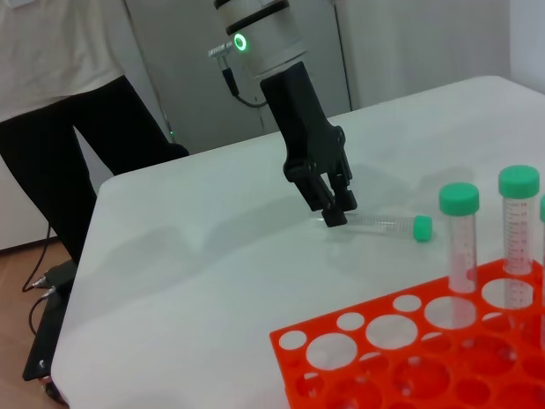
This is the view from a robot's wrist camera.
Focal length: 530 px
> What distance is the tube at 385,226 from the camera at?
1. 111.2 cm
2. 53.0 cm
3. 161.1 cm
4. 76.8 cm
2
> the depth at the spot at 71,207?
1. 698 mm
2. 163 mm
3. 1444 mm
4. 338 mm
3
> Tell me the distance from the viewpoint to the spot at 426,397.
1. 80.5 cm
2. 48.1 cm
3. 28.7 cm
3
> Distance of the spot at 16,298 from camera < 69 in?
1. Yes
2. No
2
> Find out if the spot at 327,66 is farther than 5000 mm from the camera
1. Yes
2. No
2
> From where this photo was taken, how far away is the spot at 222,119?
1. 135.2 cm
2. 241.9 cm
2
